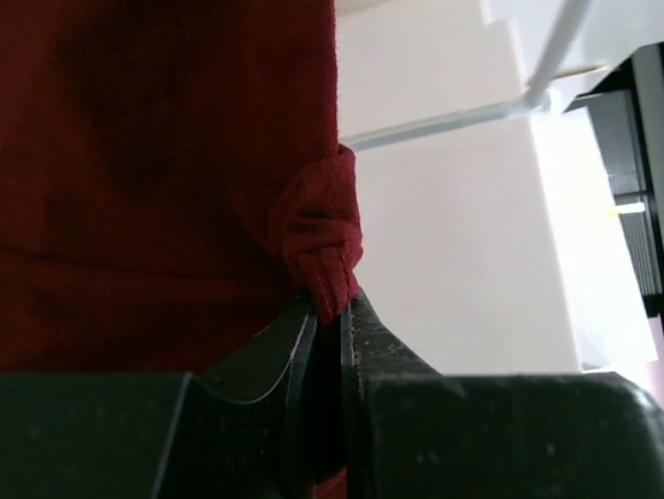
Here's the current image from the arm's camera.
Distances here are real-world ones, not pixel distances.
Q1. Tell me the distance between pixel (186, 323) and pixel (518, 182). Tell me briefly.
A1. Somewhere around 64.7 cm.

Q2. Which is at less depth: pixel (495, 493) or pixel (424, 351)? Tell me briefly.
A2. That's pixel (495, 493).

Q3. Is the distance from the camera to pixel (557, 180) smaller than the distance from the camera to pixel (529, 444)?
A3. no

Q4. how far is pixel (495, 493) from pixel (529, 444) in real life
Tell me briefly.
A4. ~0.4 cm

